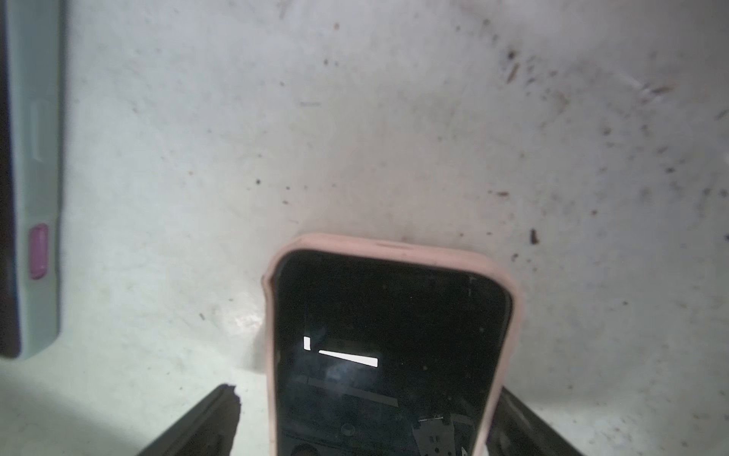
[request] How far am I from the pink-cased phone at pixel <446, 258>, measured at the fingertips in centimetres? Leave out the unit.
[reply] 5.5
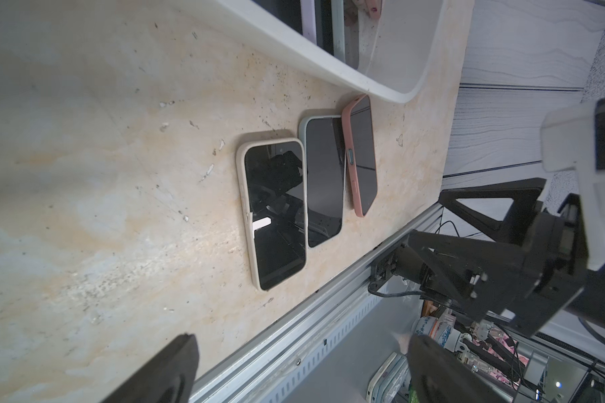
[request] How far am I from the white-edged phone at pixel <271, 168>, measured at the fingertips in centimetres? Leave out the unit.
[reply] 15.2
